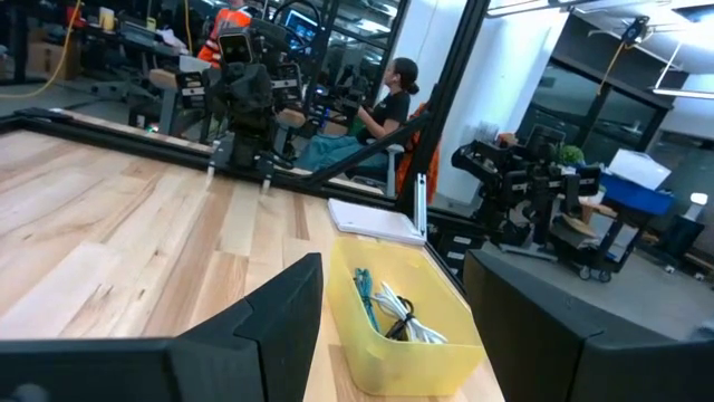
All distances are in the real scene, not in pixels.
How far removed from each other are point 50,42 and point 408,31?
12.448ft

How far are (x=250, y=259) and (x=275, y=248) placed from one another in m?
0.05

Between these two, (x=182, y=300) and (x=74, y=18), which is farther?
(x=74, y=18)

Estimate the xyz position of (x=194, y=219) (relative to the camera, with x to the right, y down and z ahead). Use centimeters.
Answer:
(-23.7, 2.1, 51.5)

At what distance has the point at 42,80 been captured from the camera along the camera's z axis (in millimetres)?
3802

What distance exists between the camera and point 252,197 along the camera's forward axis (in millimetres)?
662

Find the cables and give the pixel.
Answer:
[393, 307]

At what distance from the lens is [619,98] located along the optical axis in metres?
4.34

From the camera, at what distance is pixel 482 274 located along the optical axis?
0.09m

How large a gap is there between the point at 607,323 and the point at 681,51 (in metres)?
5.57

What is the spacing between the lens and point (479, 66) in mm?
4058

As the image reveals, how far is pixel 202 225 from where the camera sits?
508 mm

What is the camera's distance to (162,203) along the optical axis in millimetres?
527

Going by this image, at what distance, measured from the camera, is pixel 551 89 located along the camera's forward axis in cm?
435.6

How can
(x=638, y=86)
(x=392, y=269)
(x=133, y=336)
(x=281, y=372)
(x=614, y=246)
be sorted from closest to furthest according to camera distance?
(x=281, y=372) < (x=133, y=336) < (x=392, y=269) < (x=614, y=246) < (x=638, y=86)

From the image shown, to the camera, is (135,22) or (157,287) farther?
(135,22)

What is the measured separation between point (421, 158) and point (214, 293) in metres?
0.55

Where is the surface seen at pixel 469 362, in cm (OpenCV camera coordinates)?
(9.8, 14.2, 32.5)
